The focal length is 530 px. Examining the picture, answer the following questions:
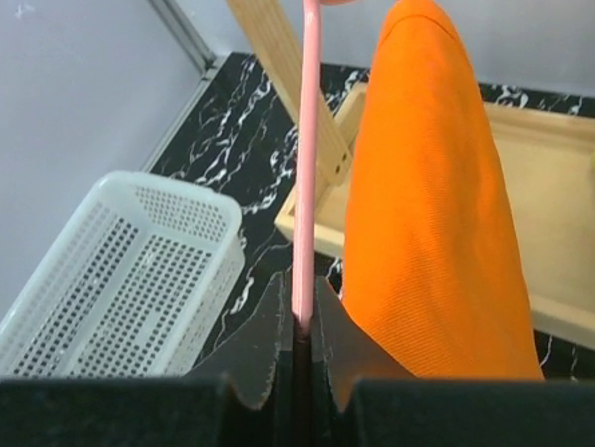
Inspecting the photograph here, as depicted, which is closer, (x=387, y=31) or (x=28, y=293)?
(x=387, y=31)

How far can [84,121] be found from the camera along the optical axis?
84.8 cm

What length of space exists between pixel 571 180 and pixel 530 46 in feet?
0.57

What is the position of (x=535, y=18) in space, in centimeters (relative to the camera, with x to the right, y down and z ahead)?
(27.4, -23.6, 59.1)

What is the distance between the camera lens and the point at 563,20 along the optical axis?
57.6 cm

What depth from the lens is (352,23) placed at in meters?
0.74

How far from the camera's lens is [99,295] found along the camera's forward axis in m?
0.76

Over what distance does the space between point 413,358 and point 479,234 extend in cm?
8.1

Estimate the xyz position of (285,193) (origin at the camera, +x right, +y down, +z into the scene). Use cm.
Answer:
(-1.7, -4.3, 74.8)

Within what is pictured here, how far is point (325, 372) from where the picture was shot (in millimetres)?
81

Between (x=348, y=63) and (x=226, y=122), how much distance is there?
0.22 metres

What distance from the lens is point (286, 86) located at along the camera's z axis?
0.56 metres

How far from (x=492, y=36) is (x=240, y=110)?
0.41 metres

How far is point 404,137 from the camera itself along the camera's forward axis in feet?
0.81

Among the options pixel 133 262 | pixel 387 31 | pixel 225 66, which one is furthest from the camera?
pixel 225 66

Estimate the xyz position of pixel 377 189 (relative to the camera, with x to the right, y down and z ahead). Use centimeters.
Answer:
(3.6, -1.5, 23.7)

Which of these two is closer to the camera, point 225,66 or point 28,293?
point 28,293

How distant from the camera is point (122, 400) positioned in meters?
0.03

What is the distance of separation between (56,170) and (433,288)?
76.8 centimetres

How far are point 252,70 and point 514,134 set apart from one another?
0.47m

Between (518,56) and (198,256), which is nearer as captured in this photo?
(518,56)

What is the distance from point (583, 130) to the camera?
58.2 cm

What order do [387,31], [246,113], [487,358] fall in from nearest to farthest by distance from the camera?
1. [487,358]
2. [387,31]
3. [246,113]
